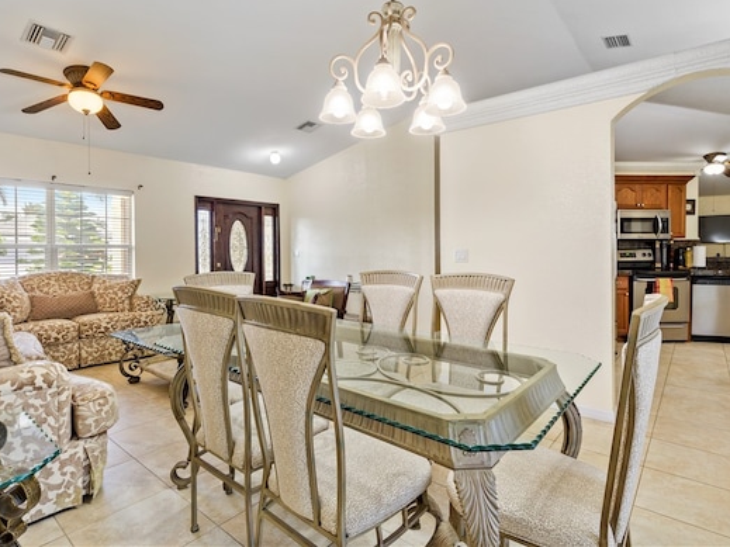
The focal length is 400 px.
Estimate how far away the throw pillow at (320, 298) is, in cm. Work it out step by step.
Edge pixels: (305, 294), (333, 299)
True size ≈ 31.6 cm
Size in pixels = √((333 - 305)² + (299 - 294)²) = 28 px
Depth = focal length × true size / size in pixels = 400 × 31.6 / 28 = 451.4 cm
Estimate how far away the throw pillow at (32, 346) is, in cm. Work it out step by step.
Edge pixels: (13, 332), (48, 358)
True size ≈ 36.8 cm
Size in pixels = √((48 - 13)² + (358 - 332)²) = 44 px
Depth = focal length × true size / size in pixels = 400 × 36.8 / 44 = 334.5 cm
